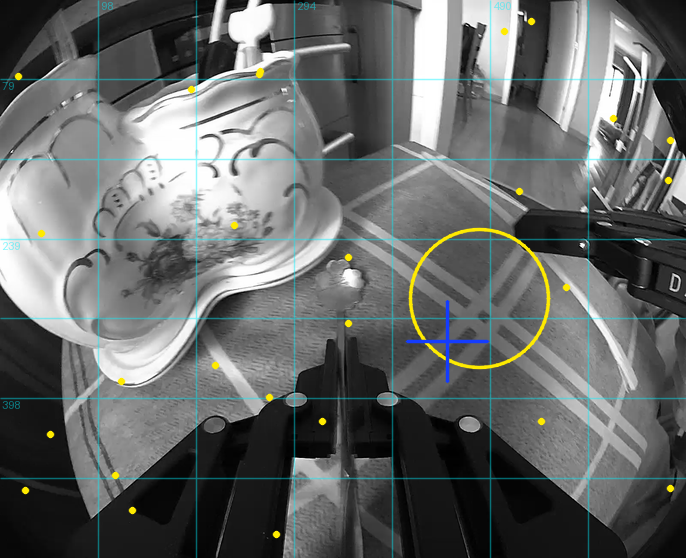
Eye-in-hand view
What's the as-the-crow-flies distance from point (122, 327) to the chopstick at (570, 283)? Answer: 26.5 cm.
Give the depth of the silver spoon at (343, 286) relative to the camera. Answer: 14.5 cm.
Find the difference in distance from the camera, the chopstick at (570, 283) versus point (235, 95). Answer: 7.7 cm.
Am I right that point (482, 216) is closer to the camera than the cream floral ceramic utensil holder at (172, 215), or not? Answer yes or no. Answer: No.
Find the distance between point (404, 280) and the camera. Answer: 15.1 cm.
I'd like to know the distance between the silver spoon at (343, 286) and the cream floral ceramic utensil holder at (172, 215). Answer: 9.4 cm.
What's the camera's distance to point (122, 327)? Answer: 7.9 cm.
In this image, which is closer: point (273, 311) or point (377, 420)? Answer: Point (377, 420).
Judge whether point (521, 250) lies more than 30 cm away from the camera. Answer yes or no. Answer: No.
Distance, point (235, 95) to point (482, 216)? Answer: 18.6 cm.
